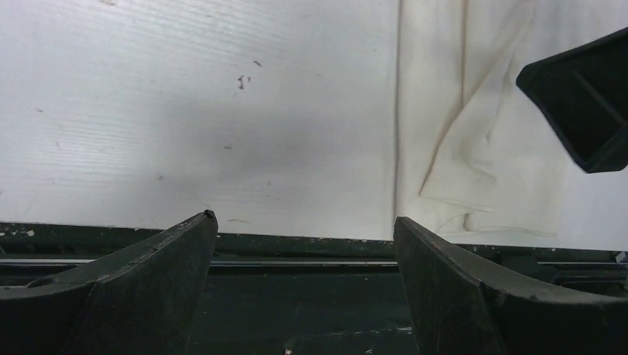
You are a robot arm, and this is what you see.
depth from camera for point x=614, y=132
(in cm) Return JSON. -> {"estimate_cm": 15.0}
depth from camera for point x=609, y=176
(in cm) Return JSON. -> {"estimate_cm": 37.9}
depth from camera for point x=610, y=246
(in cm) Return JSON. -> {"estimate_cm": 41.7}
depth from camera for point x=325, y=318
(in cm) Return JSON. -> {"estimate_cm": 30.1}
